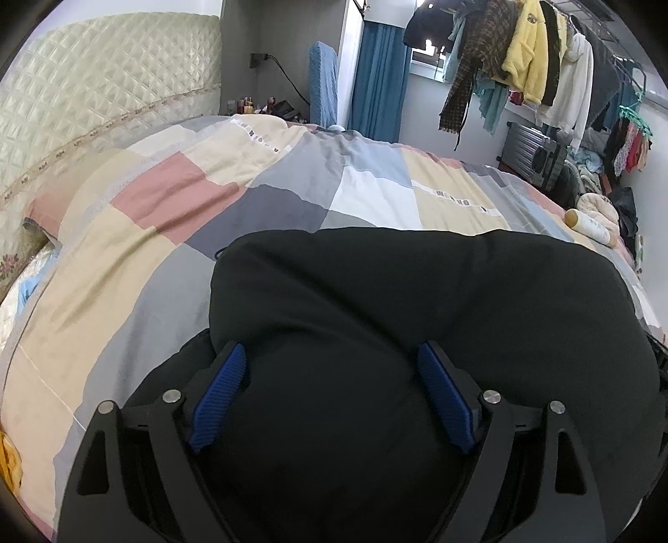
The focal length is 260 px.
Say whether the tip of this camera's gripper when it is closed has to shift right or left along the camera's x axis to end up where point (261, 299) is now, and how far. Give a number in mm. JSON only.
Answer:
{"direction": "left", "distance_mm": 32}

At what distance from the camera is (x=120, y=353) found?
0.169 metres

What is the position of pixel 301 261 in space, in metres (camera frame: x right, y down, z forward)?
(-0.015, -0.007, 0.127)

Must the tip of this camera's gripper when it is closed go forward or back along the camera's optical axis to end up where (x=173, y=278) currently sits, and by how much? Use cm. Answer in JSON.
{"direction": "forward", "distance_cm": 11.9}

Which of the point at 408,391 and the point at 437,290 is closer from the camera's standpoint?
the point at 408,391

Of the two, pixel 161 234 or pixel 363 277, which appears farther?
pixel 161 234

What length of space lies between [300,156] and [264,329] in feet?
1.673

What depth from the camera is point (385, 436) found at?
0.259 feet

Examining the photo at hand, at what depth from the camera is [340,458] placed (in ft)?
0.240

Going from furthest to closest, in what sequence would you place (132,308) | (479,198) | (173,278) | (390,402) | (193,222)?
1. (479,198)
2. (193,222)
3. (173,278)
4. (132,308)
5. (390,402)

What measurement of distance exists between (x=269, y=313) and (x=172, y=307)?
0.173 m

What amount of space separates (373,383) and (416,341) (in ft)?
0.100

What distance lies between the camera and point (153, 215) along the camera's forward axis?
306mm

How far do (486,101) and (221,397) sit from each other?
1920 mm

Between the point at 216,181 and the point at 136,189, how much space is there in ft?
0.503

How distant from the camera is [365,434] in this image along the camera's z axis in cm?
8.0

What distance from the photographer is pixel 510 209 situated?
51.1 centimetres

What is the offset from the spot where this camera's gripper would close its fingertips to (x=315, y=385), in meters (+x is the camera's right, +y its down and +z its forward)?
(-0.006, 0.009, -0.035)

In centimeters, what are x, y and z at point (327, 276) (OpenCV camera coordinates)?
(-0.2, 0.1, 12.4)

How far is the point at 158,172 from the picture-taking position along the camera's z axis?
336 mm

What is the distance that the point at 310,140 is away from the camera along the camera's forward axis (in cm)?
62.3

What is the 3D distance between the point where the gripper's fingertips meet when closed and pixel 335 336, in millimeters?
22

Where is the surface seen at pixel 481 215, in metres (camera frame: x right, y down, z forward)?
(0.323, -0.129, 0.474)

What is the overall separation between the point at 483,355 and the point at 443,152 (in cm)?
226.2

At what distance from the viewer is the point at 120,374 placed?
0.155 metres

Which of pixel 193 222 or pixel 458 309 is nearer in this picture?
pixel 458 309

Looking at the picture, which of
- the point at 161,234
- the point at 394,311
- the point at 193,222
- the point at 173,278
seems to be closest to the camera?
the point at 394,311
